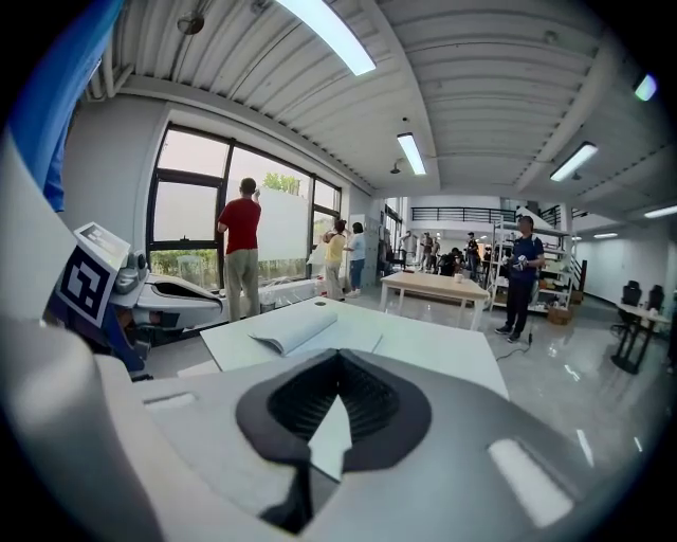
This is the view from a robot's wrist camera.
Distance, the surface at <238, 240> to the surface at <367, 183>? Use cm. 379.1
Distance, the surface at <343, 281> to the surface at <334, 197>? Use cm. 206.1
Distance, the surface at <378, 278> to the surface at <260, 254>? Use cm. 352.6
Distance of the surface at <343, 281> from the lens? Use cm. 387.9
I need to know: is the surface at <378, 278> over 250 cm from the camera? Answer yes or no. yes
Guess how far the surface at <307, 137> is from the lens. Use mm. 2146
